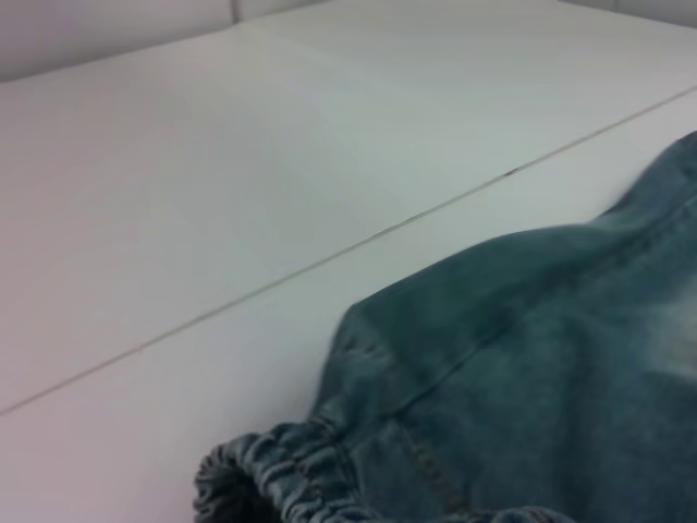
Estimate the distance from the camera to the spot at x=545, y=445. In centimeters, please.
That's 31.4 centimetres.
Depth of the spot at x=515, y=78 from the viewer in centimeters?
Roughly 74.7 centimetres.
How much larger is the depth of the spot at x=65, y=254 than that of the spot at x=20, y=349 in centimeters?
Roughly 8.6 centimetres farther from the camera.
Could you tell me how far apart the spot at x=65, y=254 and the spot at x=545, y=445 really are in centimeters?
That's roughly 36.1 centimetres.
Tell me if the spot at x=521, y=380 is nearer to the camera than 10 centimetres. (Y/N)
N
